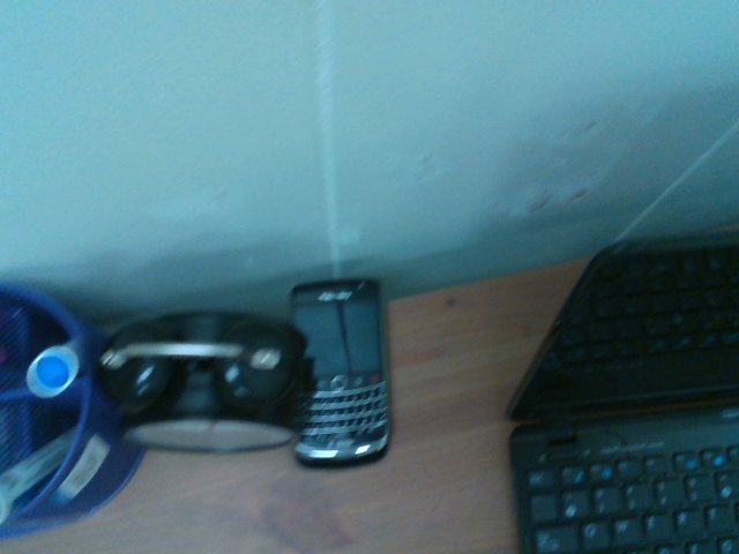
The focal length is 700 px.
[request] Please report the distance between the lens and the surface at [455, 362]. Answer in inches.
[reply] About 17.5 in from the camera.
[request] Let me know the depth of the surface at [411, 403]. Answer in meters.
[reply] Roughly 0.437 m from the viewpoint.
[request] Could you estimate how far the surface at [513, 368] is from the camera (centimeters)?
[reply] Roughly 44.4 cm.
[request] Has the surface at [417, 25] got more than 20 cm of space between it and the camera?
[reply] yes
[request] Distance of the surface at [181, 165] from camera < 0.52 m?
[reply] yes
